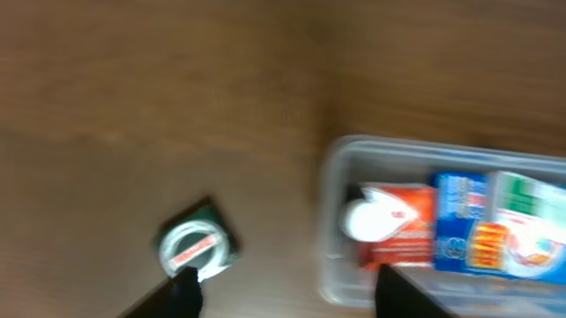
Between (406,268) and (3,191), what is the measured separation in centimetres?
42.4

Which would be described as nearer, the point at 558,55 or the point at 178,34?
the point at 178,34

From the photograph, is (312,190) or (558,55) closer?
(312,190)

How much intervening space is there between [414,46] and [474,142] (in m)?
0.13

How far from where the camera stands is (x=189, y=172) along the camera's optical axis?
0.34 m

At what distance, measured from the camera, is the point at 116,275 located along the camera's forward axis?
32.4 centimetres

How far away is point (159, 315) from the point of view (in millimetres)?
65

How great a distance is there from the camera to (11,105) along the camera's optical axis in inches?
12.82

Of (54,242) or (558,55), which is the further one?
(558,55)

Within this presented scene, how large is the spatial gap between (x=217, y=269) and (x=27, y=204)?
0.20 m

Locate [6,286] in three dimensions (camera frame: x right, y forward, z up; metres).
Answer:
(-0.274, 0.314, -0.126)

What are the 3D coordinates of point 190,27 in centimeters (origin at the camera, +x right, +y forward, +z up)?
(-9.9, 34.8, 14.0)

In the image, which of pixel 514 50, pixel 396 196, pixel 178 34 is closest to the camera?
pixel 396 196

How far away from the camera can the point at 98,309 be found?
32.0 centimetres

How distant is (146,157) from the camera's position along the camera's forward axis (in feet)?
1.10

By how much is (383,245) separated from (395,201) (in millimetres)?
44

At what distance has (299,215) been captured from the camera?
0.34 metres

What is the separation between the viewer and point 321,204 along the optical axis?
0.35m

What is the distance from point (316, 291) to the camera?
34.1 centimetres

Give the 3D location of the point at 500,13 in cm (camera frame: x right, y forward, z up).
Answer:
(25.2, 38.2, 16.9)

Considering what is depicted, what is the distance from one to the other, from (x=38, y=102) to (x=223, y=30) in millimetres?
204

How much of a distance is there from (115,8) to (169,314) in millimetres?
366

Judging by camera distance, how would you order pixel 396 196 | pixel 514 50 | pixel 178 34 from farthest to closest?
pixel 514 50 > pixel 178 34 > pixel 396 196
